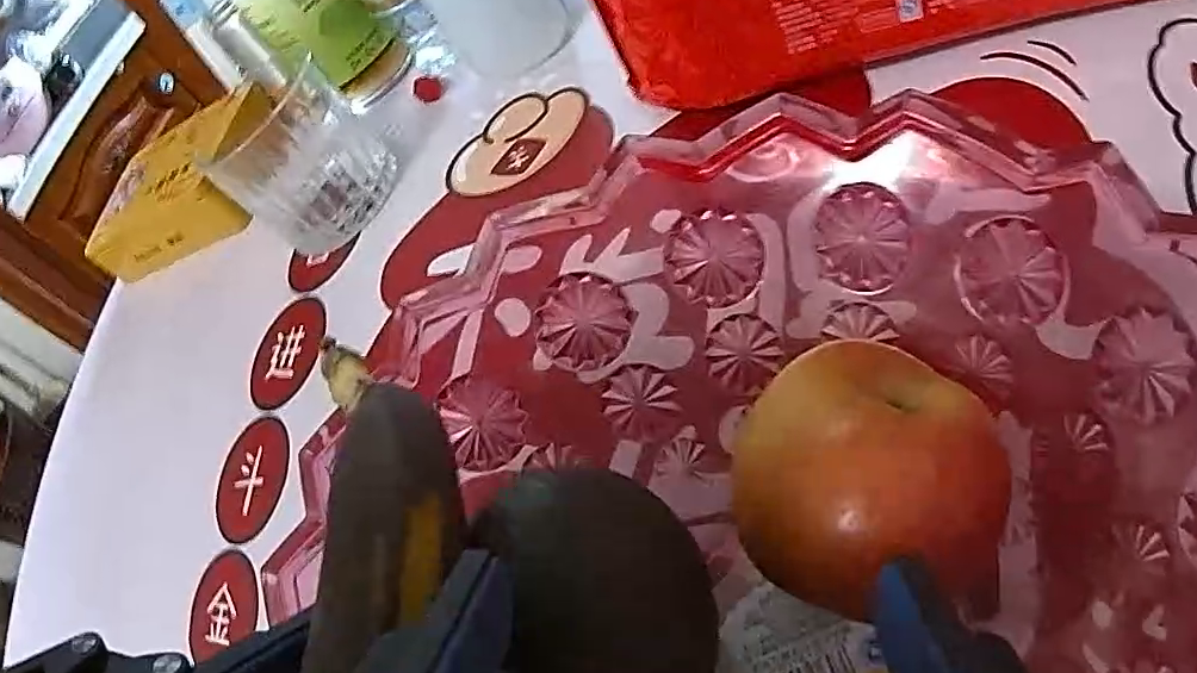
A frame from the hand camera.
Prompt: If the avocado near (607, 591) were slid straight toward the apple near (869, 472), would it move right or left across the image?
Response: right

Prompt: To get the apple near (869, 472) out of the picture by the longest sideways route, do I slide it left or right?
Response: left

